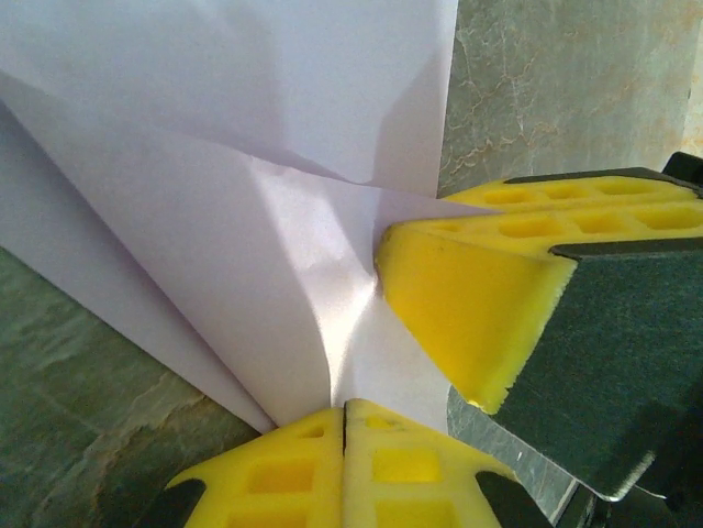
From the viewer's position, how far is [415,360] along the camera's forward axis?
0.115 meters

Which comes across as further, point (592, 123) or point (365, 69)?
point (592, 123)

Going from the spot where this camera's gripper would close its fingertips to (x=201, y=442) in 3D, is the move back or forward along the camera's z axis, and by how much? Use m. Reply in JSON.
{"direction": "back", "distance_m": 0.021}

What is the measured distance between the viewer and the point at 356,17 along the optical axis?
85mm

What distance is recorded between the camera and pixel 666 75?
34.8 centimetres

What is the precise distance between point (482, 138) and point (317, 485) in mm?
108

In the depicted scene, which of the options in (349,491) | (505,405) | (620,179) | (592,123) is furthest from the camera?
(592,123)

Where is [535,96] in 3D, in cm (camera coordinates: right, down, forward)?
(6.9, -6.1, 15.6)

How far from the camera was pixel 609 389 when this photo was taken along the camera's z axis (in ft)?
0.250

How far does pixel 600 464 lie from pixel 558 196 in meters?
0.057

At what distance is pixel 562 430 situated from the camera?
0.267 ft

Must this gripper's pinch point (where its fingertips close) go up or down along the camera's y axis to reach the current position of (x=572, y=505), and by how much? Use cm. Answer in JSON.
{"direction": "down", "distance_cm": 13.6}

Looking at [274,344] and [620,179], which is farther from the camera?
[620,179]

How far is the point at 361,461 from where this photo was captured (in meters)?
0.067

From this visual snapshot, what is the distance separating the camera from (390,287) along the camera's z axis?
0.311 feet

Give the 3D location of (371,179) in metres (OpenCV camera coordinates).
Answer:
(0.006, -0.019, 0.095)

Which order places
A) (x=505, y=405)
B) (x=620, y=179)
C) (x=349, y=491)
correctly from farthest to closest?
(x=620, y=179) → (x=505, y=405) → (x=349, y=491)

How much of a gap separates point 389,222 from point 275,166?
31mm

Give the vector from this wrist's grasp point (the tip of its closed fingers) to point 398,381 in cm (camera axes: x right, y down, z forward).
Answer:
(1.2, -0.5, 1.8)

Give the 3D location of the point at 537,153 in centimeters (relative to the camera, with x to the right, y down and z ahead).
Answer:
(7.3, -4.3, 16.4)

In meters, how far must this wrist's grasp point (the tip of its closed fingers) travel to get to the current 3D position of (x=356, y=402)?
0.008

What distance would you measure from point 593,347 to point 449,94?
7.3 centimetres

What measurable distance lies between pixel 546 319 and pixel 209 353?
56 millimetres

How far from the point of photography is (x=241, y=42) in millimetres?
67

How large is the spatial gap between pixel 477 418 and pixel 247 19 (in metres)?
0.145

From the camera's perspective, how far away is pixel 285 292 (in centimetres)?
7.8

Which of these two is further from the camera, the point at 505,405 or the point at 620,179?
the point at 620,179
